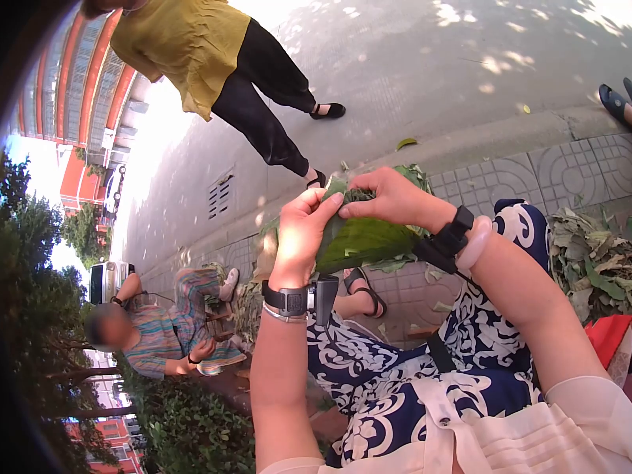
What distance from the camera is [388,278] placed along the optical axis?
2.839ft

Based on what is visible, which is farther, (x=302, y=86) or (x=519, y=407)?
(x=302, y=86)

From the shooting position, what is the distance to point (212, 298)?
143.8 cm

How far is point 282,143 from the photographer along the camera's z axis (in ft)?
3.026

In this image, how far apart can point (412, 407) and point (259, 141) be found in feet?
3.067

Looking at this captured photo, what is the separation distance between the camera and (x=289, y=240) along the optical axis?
0.994ft

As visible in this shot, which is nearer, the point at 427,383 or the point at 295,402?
the point at 427,383

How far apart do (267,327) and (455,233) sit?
26.4cm

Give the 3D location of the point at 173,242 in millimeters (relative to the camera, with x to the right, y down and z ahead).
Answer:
(-1677, 50, 2480)

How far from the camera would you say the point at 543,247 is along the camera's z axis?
228mm

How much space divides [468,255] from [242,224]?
1.444 m

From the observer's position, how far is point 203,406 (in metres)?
0.844

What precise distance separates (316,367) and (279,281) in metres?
0.279

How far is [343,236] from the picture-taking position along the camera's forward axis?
485 mm

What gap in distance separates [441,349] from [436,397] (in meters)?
0.215

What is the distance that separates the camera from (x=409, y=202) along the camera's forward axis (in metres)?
0.279

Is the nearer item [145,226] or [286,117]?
[286,117]

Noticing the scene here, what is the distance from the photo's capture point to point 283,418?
0.240 m

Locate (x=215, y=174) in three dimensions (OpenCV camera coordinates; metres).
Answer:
(-0.906, -0.545, 1.973)

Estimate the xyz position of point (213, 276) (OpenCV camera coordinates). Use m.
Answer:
(-0.586, 0.213, 1.266)

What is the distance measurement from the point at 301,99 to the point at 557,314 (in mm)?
1246

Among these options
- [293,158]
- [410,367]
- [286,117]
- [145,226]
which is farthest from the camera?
[145,226]

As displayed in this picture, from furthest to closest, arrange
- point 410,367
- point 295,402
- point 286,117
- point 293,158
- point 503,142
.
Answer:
point 286,117
point 293,158
point 503,142
point 410,367
point 295,402
